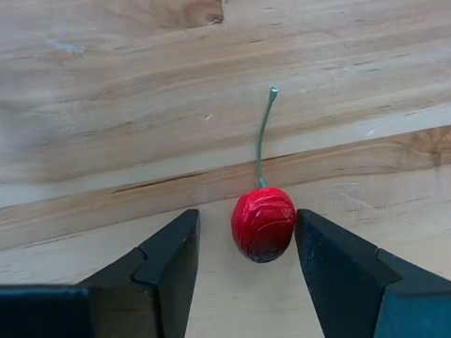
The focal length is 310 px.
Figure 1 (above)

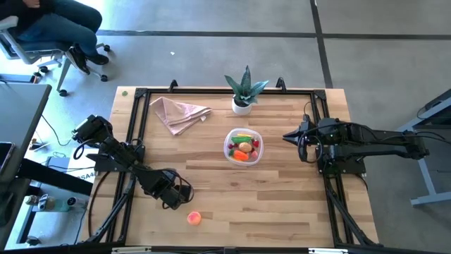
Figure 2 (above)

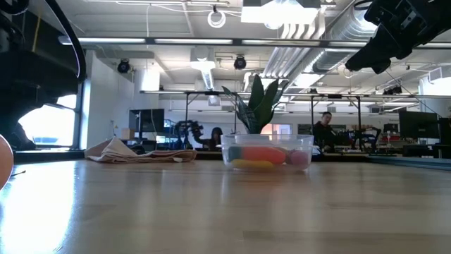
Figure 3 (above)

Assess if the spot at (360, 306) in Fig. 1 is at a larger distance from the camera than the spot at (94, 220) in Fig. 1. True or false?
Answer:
false
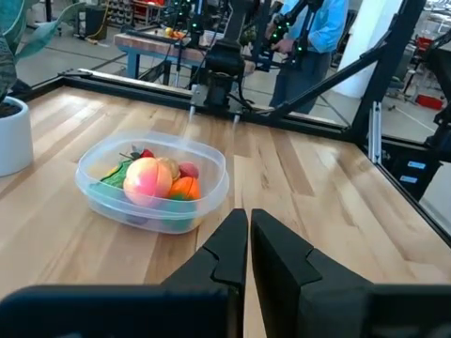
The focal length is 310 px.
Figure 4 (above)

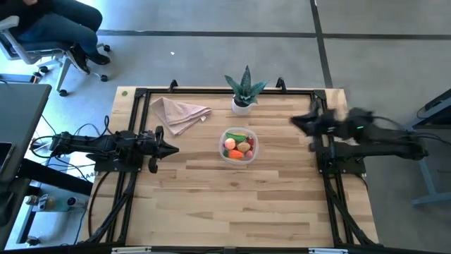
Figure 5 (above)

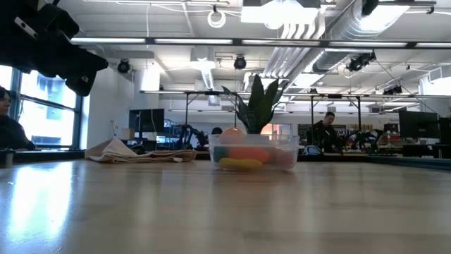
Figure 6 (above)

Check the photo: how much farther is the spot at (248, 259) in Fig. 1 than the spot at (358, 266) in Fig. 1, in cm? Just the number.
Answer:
4.8
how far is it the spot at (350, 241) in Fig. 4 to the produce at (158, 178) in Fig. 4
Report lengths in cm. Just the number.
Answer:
26.6
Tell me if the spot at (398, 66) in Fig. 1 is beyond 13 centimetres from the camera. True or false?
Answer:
false
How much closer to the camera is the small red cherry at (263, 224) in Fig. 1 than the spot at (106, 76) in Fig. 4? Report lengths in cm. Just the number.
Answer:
69.4
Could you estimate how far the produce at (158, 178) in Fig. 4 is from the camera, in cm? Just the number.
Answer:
34.5
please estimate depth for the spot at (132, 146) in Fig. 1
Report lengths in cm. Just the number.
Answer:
9.7
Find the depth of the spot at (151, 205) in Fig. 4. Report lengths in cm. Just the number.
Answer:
32.0
